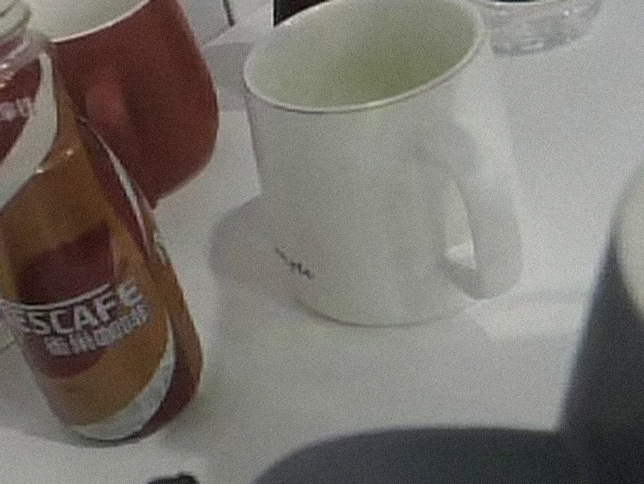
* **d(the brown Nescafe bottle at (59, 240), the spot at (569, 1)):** 29 centimetres.
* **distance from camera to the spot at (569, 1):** 49 centimetres.
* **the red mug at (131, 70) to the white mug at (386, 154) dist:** 16 centimetres.
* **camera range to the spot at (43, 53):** 29 centimetres.
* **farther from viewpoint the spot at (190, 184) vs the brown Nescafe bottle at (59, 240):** The spot at (190, 184).
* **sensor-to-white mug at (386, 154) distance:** 33 centimetres.
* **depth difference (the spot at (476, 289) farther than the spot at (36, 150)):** 6 centimetres.
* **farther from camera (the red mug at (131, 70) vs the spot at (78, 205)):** The red mug at (131, 70).
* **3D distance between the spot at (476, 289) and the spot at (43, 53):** 16 centimetres.
